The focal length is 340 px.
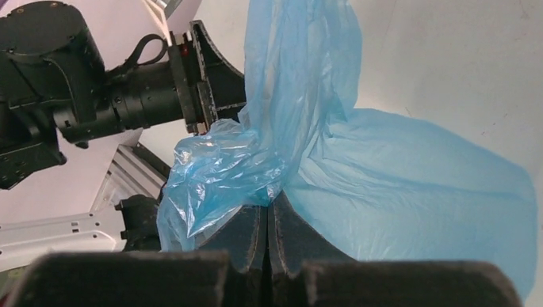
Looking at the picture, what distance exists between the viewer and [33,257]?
45.3 cm

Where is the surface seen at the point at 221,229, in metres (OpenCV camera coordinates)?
(-0.013, 0.020, 0.092)

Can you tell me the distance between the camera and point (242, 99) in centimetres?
31.3

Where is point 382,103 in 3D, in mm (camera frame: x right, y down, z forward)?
(160, -73, 492)

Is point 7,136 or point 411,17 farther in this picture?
point 411,17

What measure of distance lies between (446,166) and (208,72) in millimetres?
317

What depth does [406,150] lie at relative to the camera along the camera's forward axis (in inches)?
17.68

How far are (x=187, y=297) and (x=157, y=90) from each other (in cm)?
28.8

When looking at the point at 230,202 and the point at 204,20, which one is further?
the point at 204,20

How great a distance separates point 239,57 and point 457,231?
472 mm

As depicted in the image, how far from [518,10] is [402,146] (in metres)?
0.216

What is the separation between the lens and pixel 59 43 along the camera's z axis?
0.226m

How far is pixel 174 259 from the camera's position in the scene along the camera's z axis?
0.108 ft

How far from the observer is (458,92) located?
43.8 centimetres

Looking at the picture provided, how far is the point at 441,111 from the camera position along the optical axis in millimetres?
446

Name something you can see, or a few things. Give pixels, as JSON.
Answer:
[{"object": "bag", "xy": [304, 119]}]

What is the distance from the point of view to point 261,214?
0.342 feet
